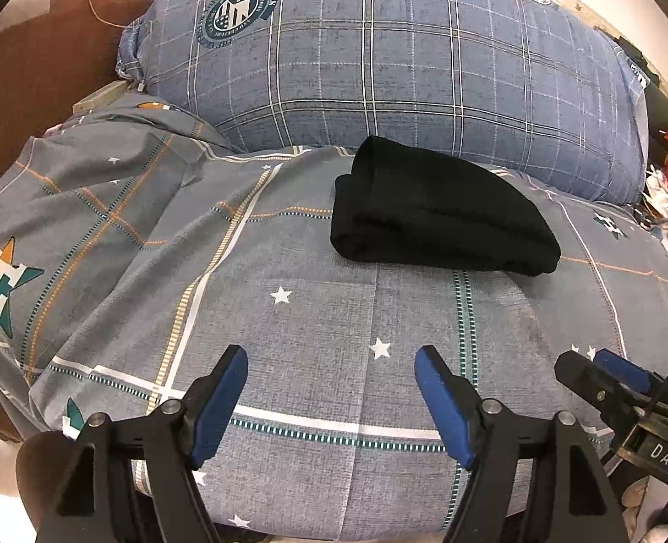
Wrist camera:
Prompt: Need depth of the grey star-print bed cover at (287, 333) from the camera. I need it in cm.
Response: The grey star-print bed cover at (287, 333) sits about 20.9 cm away.

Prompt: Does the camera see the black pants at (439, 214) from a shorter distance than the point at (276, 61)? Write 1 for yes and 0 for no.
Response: 1

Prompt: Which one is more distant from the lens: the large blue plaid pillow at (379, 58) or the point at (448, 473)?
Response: That would be the large blue plaid pillow at (379, 58).

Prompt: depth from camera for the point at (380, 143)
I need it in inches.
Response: Close to 10.4 in.

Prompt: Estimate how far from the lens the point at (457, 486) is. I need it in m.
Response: 0.141 m from the camera.

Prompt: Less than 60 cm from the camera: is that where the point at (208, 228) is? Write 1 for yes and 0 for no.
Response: 1

